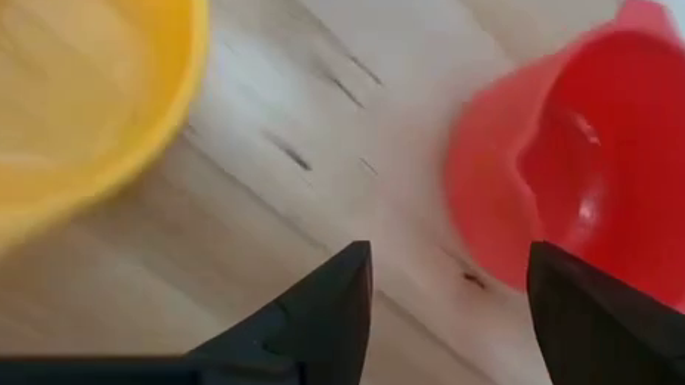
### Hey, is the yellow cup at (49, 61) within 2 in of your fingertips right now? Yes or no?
no

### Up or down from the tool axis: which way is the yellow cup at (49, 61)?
up

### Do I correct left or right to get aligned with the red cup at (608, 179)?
right

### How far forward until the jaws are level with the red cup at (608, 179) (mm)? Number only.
67

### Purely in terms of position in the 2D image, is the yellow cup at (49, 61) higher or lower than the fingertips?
higher

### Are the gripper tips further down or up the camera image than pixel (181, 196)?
down

